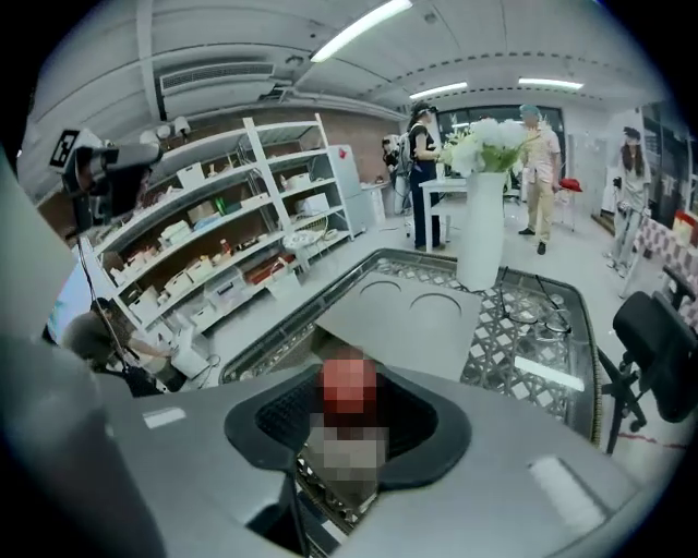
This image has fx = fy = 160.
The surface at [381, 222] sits 3.3 meters from the camera.
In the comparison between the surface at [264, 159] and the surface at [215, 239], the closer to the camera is the surface at [264, 159].
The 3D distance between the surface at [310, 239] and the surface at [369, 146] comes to 3.3 meters.
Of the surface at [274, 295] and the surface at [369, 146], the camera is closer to the surface at [274, 295].
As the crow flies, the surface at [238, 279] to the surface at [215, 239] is 0.7 meters.
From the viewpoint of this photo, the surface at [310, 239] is 1.8 meters away.
